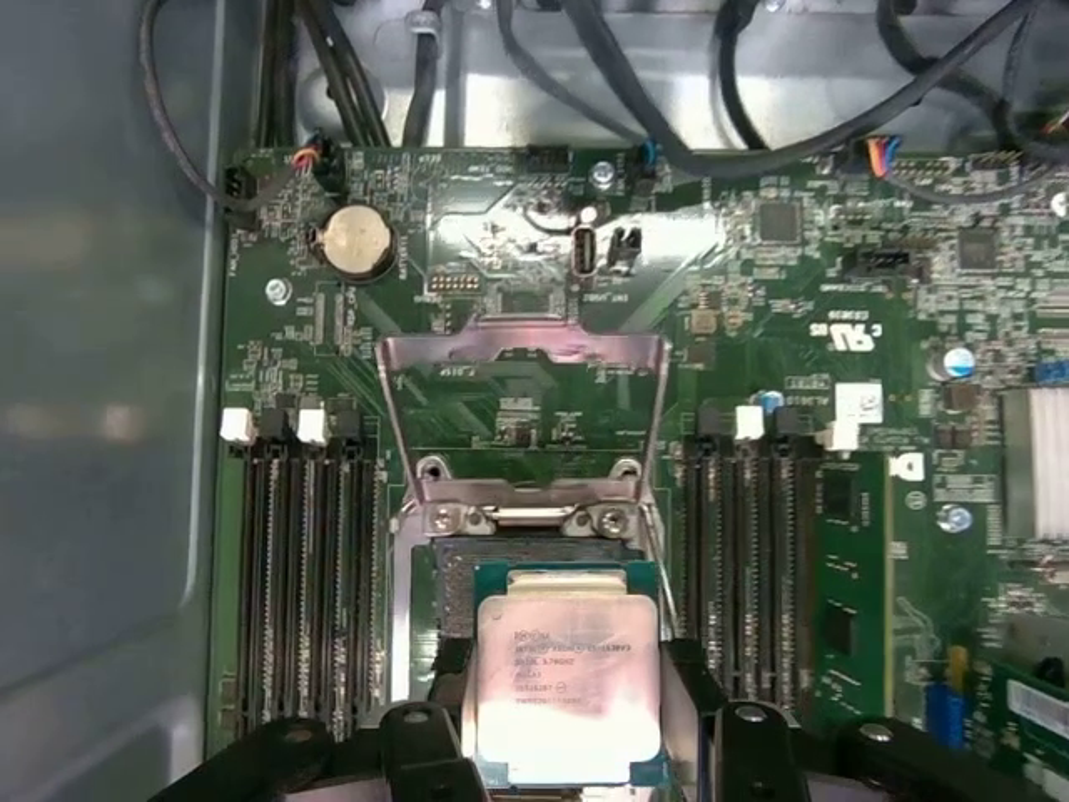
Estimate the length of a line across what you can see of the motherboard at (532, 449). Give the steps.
Actual span ≈ 22.0 cm
Endpoints: (222, 449), (1006, 449)
Span in the image = 1006 - 222 = 784 px
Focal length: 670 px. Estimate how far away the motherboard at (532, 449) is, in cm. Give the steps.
Distance = focal length * actual span / span in the image = 670 * 22.0 / 784 = 18.8 cm
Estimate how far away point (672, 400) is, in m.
0.190
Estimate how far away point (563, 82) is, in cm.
21.1
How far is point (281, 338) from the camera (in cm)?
19.3
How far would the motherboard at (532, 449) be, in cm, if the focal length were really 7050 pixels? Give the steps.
Distance = focal length * actual span / span in the image = 7050 * 22.0 / 784 = 197.8 cm
